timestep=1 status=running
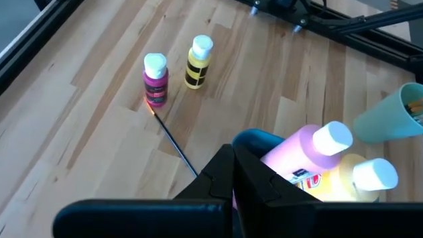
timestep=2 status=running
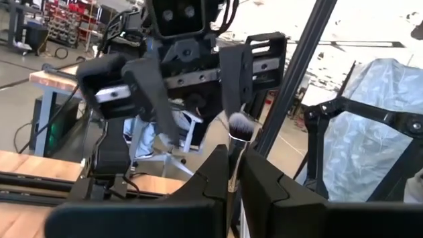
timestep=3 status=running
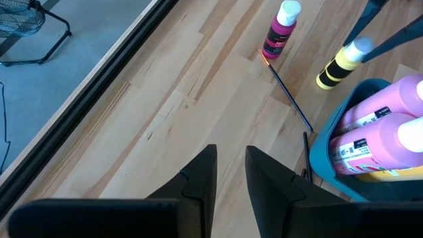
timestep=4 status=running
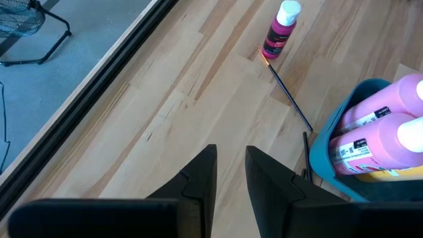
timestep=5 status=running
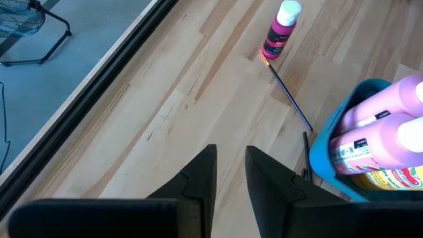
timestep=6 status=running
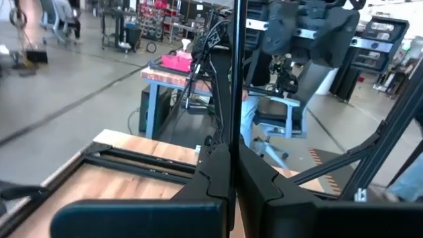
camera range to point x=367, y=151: 51.6 cm.
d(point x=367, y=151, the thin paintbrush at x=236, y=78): 56.8 cm.
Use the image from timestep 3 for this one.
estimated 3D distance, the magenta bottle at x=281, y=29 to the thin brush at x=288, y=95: 10.3 cm.
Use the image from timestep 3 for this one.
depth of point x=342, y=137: 26.0 cm.
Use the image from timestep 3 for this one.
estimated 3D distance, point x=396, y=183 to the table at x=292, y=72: 22.3 cm.
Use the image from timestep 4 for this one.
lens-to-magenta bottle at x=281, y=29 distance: 30.9 cm.
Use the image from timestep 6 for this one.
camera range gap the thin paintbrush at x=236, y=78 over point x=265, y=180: 2.3 cm.
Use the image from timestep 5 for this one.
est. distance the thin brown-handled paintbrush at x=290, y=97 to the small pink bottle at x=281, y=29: 10.6 cm.
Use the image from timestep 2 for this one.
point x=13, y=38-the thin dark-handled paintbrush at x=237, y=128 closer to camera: The thin dark-handled paintbrush at x=237, y=128.
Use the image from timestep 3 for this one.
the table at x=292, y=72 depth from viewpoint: 36.8 cm.
